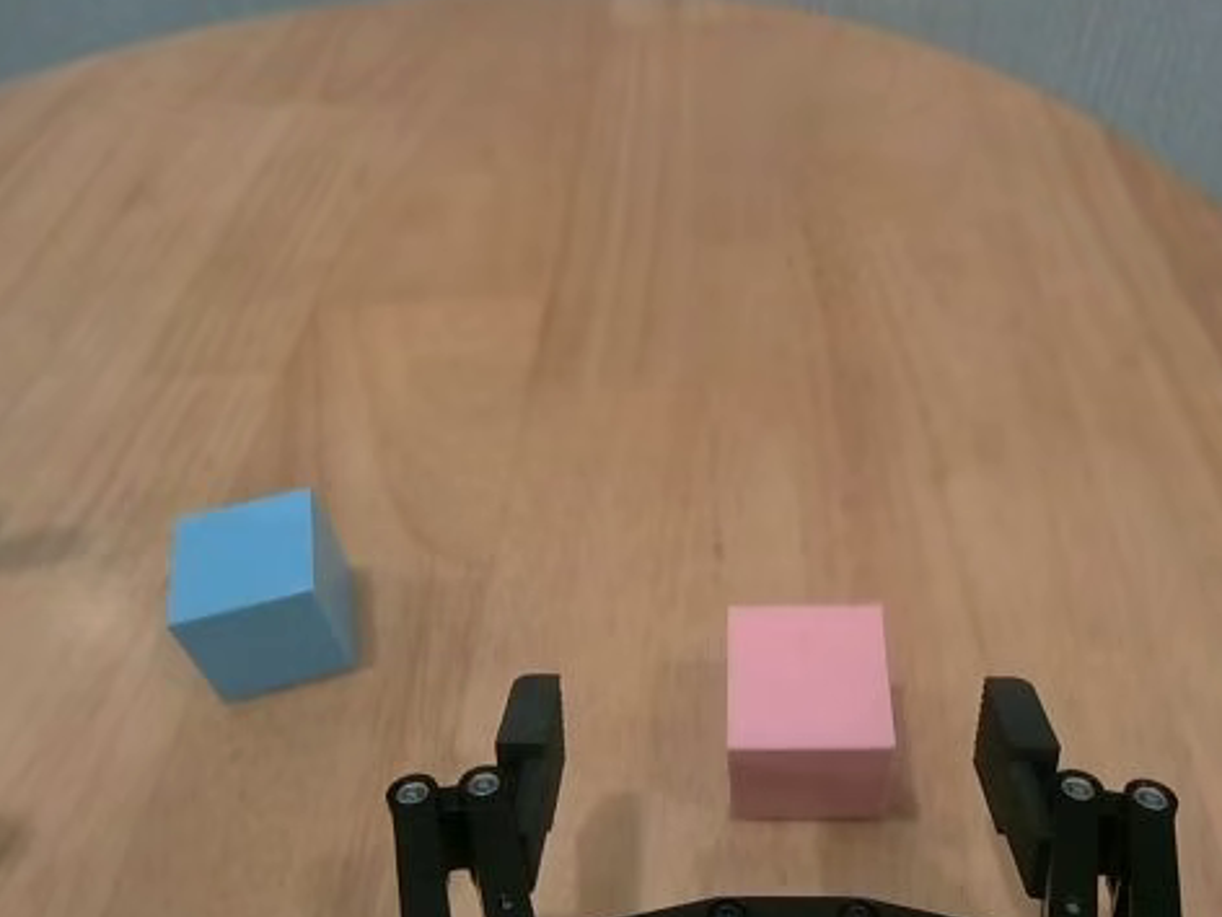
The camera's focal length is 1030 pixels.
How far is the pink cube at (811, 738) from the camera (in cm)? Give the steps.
Real size ≈ 4.0 cm
Endpoints: (811, 607), (811, 817)
Size in the image = 817 − 607 = 210 px
Depth = focal length × real size ÷ size in the image = 1030 × 4.0 ÷ 210 = 19.6 cm
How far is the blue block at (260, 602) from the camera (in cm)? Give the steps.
Real size ≈ 4.1 cm
Endpoints: (239, 506), (279, 688)
Size in the image = √((279 − 239)² + (688 − 506)²) = 186 px
Depth = focal length × real size ÷ size in the image = 1030 × 4.1 ÷ 186 = 22.7 cm
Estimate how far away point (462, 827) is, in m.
0.136
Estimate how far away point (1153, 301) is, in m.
0.305
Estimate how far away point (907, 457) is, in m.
0.267
